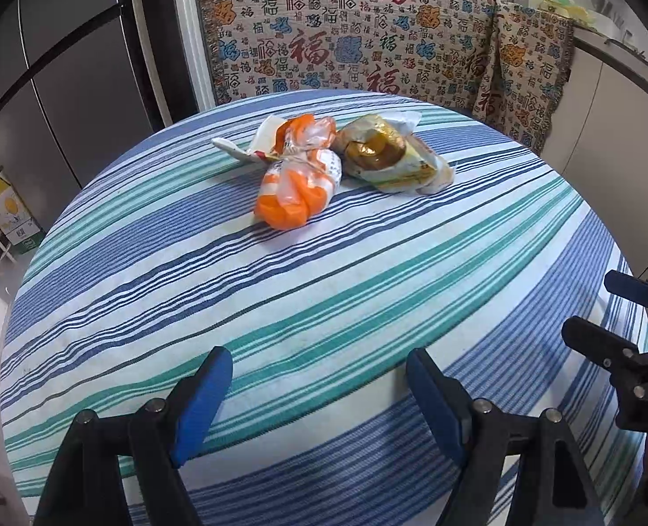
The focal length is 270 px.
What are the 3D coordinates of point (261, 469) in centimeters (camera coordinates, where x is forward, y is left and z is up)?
(9.3, 2.8, -9.2)

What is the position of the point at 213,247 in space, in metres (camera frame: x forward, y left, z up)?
(0.172, 0.074, 0.010)

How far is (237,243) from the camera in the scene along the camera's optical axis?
0.173 m

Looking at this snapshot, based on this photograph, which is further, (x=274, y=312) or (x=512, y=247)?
(x=512, y=247)

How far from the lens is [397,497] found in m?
0.084

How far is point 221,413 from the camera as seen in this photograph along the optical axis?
0.108 meters

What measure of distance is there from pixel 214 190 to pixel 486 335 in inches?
9.00

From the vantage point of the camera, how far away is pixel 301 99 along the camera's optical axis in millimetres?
355

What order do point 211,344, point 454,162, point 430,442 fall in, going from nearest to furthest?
point 430,442
point 211,344
point 454,162

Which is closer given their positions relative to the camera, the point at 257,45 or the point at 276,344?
the point at 276,344

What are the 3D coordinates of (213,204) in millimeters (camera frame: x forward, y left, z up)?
(200, 88, 47)

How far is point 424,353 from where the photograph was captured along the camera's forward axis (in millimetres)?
108

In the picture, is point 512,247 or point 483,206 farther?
point 483,206

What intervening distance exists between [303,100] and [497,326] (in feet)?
1.229

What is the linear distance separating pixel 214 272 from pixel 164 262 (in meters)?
0.042

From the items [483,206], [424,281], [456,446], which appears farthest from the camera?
[483,206]

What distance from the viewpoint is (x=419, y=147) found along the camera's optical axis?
177 mm

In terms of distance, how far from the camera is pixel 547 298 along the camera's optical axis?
0.148 m

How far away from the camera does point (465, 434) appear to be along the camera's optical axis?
0.061 meters

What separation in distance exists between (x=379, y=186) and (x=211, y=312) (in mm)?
148

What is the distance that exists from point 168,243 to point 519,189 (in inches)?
13.06

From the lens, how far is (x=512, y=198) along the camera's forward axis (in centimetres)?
21.5

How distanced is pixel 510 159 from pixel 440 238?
21.5 centimetres
